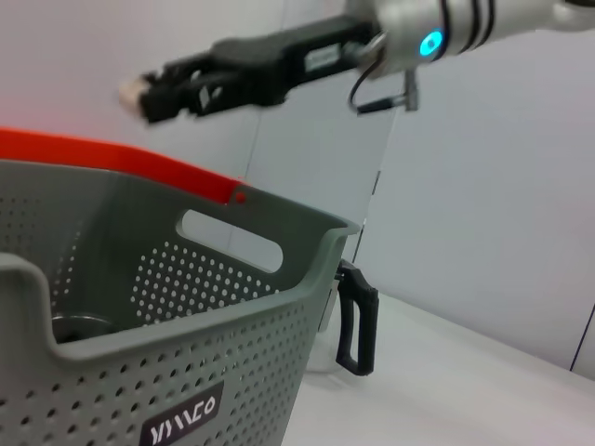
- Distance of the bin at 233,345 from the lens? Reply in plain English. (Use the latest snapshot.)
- The bin at 233,345 lies at roughly 295 millimeters from the camera.
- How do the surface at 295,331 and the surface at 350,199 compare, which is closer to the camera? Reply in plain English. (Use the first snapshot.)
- Between the surface at 295,331 and the surface at 350,199, the one more in the foreground is the surface at 295,331.
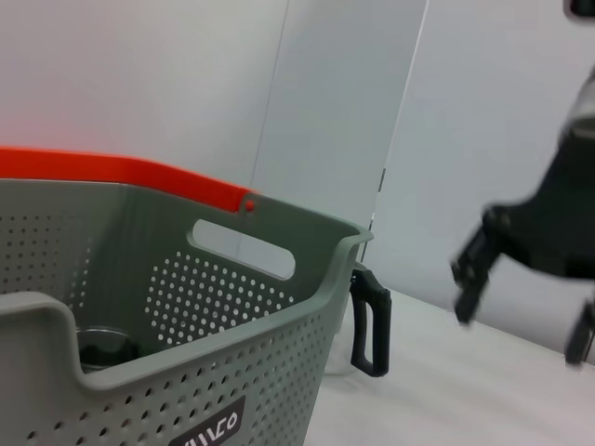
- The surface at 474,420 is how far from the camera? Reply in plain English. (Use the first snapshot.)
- The camera sees the surface at 474,420 at a depth of 604 millimeters.
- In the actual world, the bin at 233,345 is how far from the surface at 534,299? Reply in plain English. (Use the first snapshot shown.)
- Measured point to point, the bin at 233,345 and the surface at 534,299 are 736 millimeters apart.
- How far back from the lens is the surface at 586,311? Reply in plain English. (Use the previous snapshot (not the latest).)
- Relative to the camera, the surface at 586,311 sits at a depth of 866 millimeters.
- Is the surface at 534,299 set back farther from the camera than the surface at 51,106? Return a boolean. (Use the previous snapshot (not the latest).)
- True
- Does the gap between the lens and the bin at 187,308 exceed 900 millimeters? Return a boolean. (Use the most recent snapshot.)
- False
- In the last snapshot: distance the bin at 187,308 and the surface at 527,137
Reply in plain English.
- The direct distance between the bin at 187,308 and the surface at 527,137 works out to 646 millimeters.
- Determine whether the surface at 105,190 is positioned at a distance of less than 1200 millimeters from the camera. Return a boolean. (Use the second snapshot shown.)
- True
